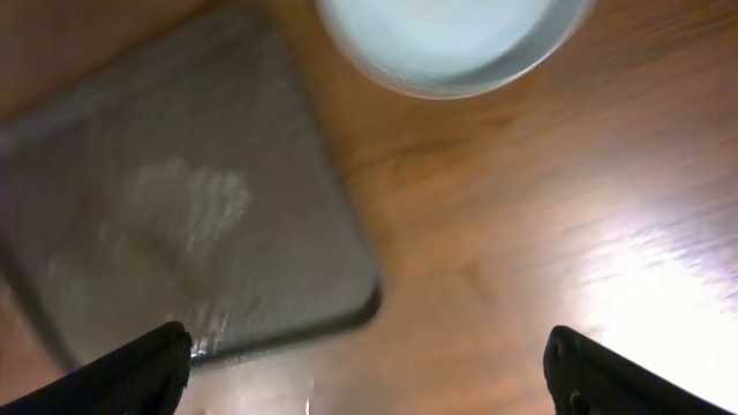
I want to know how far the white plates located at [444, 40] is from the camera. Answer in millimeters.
288 mm.
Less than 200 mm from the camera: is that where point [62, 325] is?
No.
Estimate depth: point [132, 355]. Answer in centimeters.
7.4 cm.
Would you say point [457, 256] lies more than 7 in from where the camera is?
Yes.
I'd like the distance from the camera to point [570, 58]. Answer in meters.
0.279 m.
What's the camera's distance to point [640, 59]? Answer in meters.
0.271 m.
